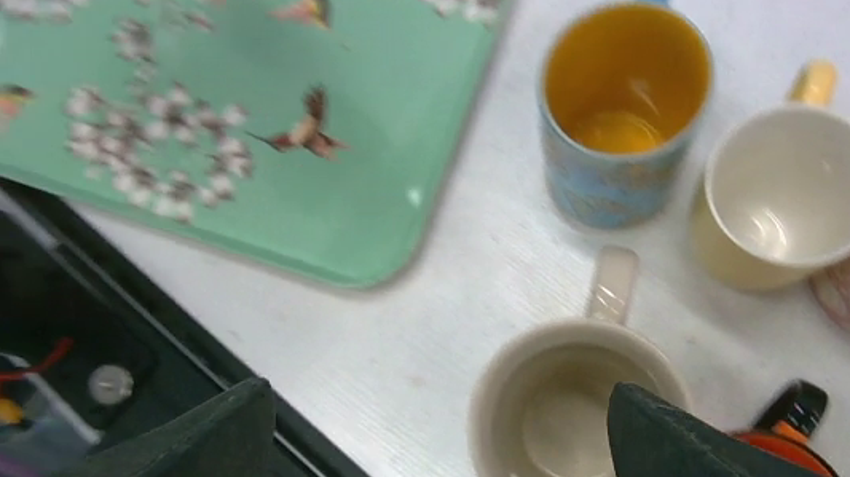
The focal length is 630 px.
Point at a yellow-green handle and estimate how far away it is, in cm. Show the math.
Location: (815, 82)
Endpoints: (796, 78), (835, 85)
Size in the image = √((835 - 796)² + (85 - 78)²) = 40 px
Actual size ≈ 1.9 cm
Distance from the camera = focal length · actual size / size in the image = 630 · 1.9 / 40 = 29.9 cm
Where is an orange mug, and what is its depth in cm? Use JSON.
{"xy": [783, 428], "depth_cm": 29.8}
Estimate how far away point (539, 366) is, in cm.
29.2
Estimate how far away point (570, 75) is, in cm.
34.0
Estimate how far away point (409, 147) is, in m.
0.437
